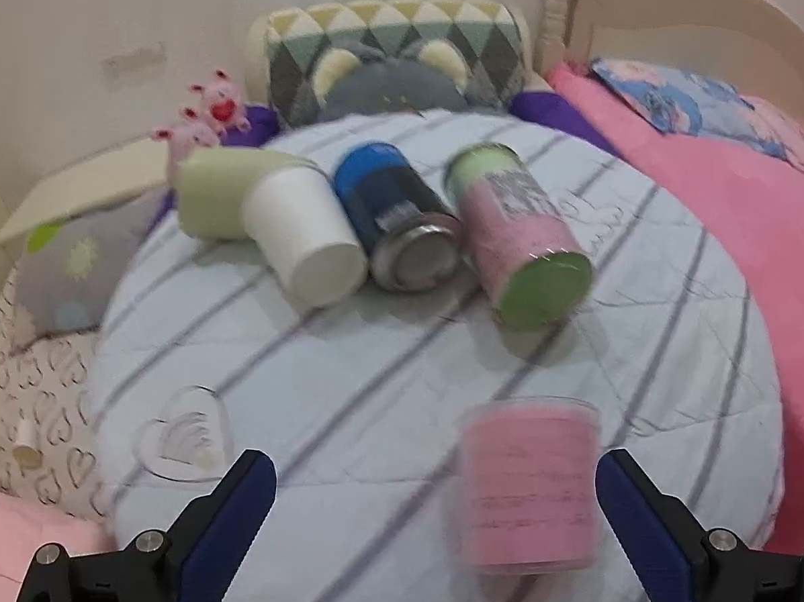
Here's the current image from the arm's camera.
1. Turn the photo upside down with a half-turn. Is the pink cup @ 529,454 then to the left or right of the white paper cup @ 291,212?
Left.
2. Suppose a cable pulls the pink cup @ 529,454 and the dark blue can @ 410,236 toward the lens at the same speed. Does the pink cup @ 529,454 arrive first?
Yes.
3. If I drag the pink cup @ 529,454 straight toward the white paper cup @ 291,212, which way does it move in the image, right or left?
Left.
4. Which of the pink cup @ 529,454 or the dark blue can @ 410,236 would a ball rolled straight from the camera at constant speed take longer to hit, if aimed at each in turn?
The dark blue can.
